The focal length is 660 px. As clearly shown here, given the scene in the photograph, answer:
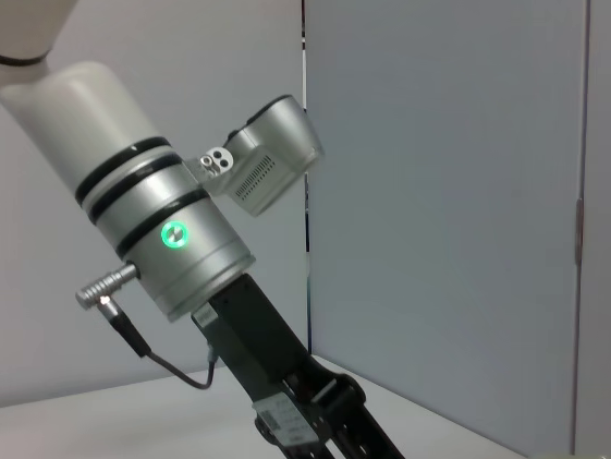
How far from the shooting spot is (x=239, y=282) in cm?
31.3

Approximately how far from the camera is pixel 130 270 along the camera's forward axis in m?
0.306

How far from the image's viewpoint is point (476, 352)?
576 mm

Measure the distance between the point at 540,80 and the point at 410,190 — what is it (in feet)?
0.582

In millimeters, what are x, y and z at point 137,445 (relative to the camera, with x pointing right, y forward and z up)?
(-144, 569, -186)

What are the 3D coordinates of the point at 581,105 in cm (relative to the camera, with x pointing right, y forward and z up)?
(19.2, 46.5, 8.7)

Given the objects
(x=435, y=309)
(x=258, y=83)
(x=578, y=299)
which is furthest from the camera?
(x=258, y=83)

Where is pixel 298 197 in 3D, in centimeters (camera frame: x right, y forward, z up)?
(-0.8, 81.4, 3.9)

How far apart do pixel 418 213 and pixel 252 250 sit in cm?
24.3

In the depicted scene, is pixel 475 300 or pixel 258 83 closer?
pixel 475 300

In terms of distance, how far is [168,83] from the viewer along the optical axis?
0.730 m

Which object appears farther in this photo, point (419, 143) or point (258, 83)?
point (258, 83)

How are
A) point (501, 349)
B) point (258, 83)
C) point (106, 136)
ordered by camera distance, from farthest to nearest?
point (258, 83) → point (501, 349) → point (106, 136)

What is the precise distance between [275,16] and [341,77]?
0.392 feet

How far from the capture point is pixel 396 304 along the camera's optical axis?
2.201 feet

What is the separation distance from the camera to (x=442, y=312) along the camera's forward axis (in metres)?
0.610

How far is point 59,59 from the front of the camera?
679 millimetres

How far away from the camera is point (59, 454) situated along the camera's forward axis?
55.6cm

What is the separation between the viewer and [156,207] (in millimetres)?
300

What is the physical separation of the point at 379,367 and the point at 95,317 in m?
0.314

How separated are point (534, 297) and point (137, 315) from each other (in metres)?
0.433

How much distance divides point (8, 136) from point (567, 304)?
540 mm
